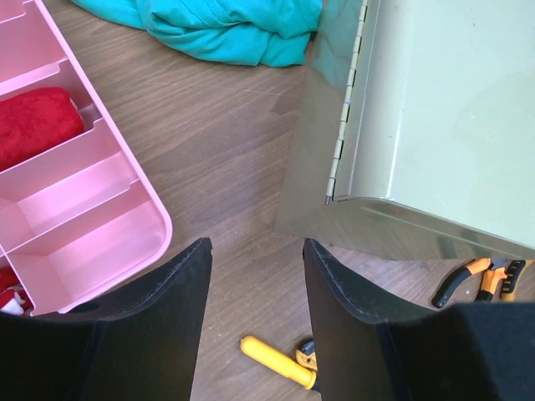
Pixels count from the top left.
Prompt: Suppose a fan blew on the pink tray at (84, 242) from the side that faces the centre of the picture. Which way would it get pushed, left or right?
Response: left

Prompt: If a tool sits on the right side of the chest at (435, 117) in the camera's view and pushes it sideways, will the chest at (435, 117) move away from the gripper?
Response: no

Prompt: Would the chest at (435, 117) survive a crop that discards the right half of the image?
Response: no

Prompt: Splitting the image down the middle, would the right piece hold more or less of the pink tray at (84, 242) than the left piece?
Response: less

